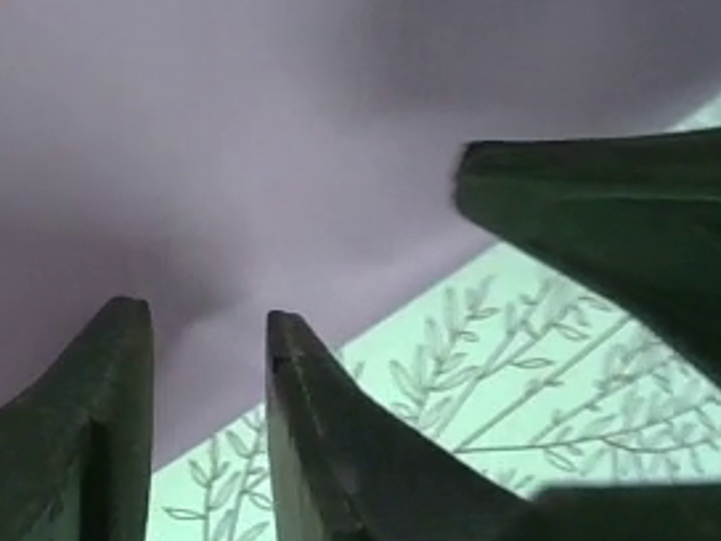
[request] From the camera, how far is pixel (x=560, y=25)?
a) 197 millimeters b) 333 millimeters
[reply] a
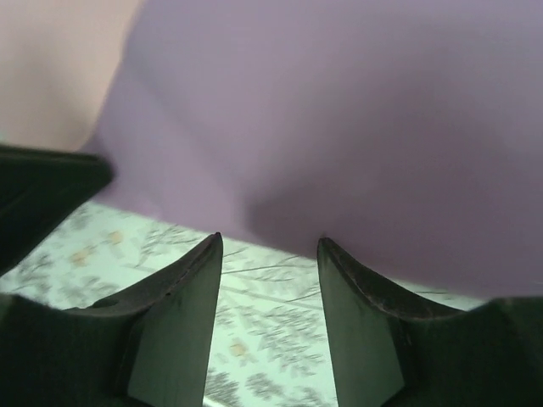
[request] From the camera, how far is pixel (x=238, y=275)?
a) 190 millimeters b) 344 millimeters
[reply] a
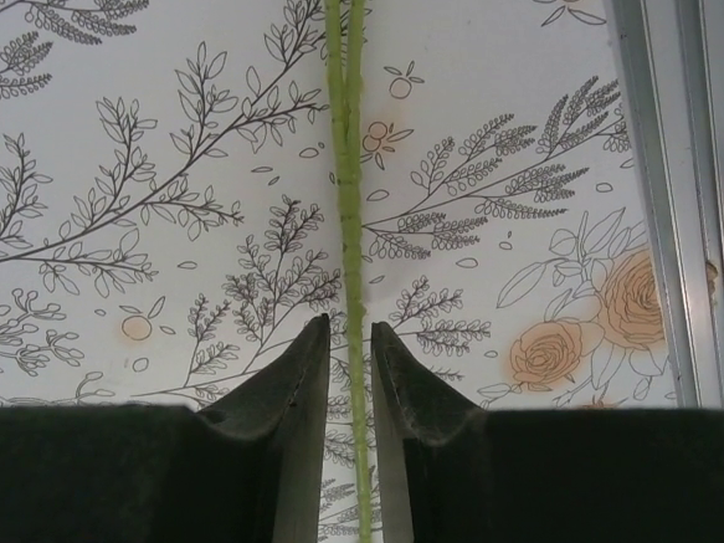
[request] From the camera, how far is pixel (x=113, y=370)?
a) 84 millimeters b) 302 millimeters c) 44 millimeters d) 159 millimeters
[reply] d
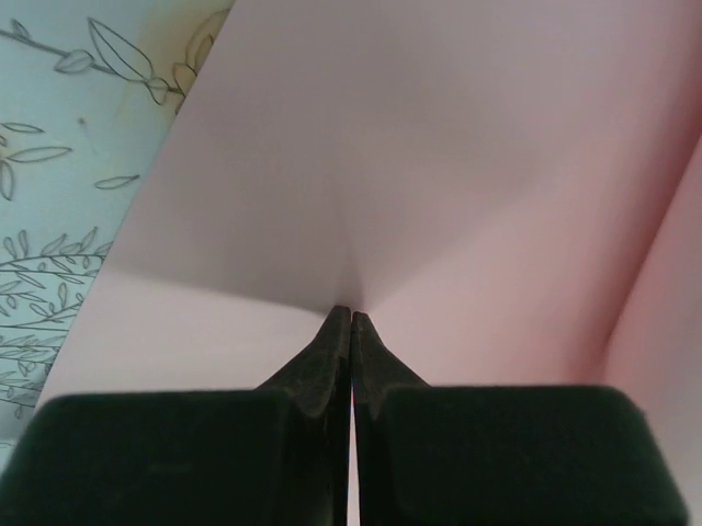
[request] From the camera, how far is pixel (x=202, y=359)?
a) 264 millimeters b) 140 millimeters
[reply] b
